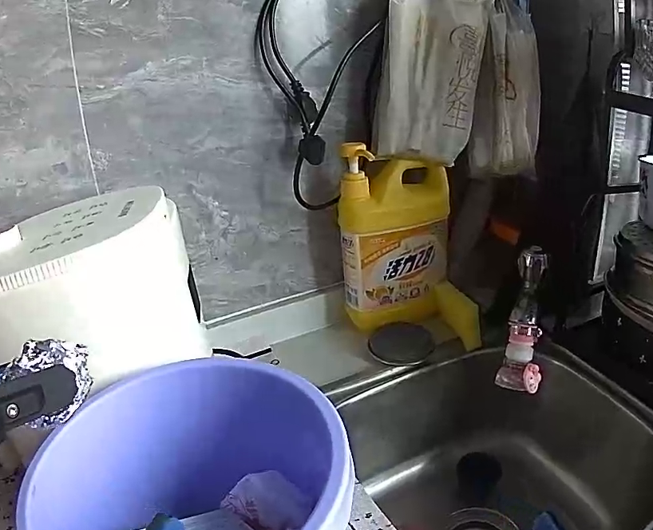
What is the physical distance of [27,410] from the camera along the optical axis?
0.15m

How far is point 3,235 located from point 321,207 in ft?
1.16

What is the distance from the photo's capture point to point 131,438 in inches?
12.30

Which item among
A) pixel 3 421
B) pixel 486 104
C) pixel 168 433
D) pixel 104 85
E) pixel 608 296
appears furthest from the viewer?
pixel 486 104

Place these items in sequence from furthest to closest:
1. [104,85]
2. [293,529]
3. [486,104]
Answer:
[486,104], [104,85], [293,529]

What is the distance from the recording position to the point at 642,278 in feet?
1.51

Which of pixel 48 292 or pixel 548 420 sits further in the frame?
pixel 548 420

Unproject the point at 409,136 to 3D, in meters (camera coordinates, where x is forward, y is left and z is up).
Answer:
(0.561, -0.093, 0.153)

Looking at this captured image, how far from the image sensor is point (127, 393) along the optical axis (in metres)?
0.31

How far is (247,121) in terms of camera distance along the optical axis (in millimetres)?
553

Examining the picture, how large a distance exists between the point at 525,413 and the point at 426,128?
0.39 m

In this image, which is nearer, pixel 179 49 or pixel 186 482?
pixel 186 482

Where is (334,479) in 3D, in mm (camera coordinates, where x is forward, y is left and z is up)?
(218, -3, -101)

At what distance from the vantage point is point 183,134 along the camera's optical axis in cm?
52.7

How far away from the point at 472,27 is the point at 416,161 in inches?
7.25

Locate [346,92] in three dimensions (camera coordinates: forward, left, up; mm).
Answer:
(586, -22, 216)

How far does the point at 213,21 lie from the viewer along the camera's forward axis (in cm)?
49.6

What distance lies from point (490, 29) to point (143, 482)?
0.61 m

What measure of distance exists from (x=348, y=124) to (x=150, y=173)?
24.3 cm

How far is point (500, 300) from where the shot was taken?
0.65 m

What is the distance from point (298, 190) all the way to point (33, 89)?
0.32 m

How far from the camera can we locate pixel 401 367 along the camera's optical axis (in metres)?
0.57
